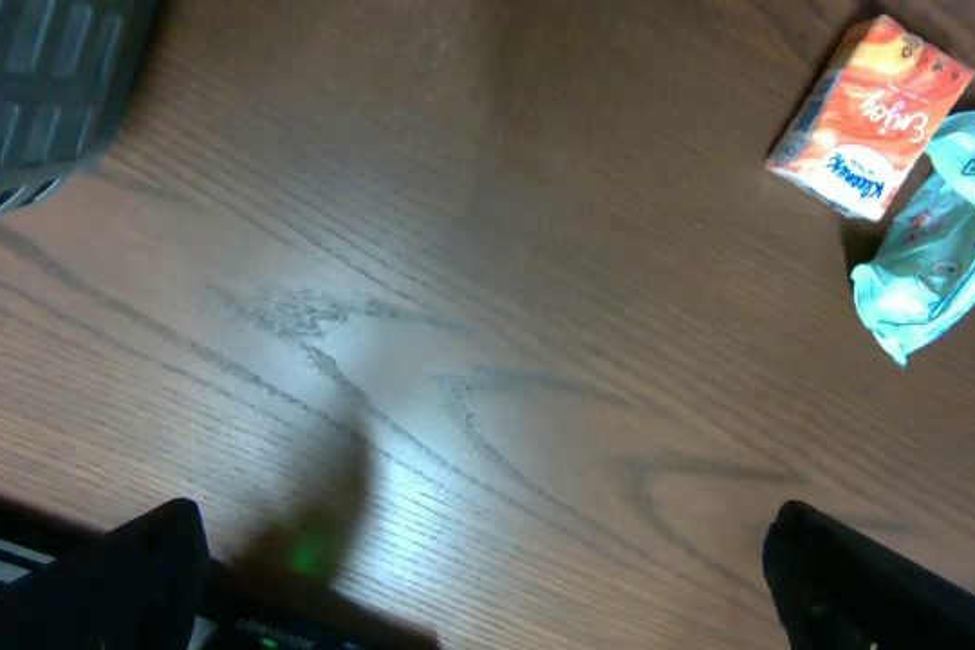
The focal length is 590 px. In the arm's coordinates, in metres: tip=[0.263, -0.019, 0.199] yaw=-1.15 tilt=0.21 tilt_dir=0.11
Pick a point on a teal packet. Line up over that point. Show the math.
Teal packet: pixel (948, 237)
Spot straight below the gripper: (456, 283)
Offset right in the picture ≈ 0.232 m
Offset up in the picture ≈ 0.029 m
Picture right, in the arm's axes = (cos(yaw), sin(yaw)) = (cos(-1.15), sin(-1.15)) = (0.408, -0.913)
Picture up, in the arm's axes = (-sin(yaw), cos(yaw)) = (0.913, 0.408)
Move = offset right × picture right + offset up × picture up = 0.232 × (0.408, -0.913) + 0.029 × (0.913, 0.408) = (0.121, -0.200) m
Target = tip + move = (0.263, -0.019) + (0.121, -0.200) = (0.384, -0.219) m
Distance to move = √(0.121² + (-0.200)²) = 0.234 m
Lined up before the move (within 0.02 m)? 0.234 ≥ 0.02, so no
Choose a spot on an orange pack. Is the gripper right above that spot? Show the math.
Orange pack: pixel (869, 116)
Spot straight below the gripper: (456, 283)
Offset right in the picture ≈ 0.180 m
Offset up in the picture ≈ 0.082 m
Picture right, in the arm's axes = (cos(yaw), sin(yaw)) = (cos(-1.15), sin(-1.15)) = (0.408, -0.913)
Picture up, in the arm's axes = (-sin(yaw), cos(yaw)) = (0.913, 0.408)
Move = offset right × picture right + offset up × picture up = 0.180 × (0.408, -0.913) + 0.082 × (0.913, 0.408) = (0.148, -0.131) m
Target = tip + move = (0.263, -0.019) + (0.148, -0.131) = (0.411, -0.150) m
Distance to move = √(0.148² + (-0.131)²) = 0.198 m
Lined up (within 0.02 m)? 0.198 ≥ 0.02, so no
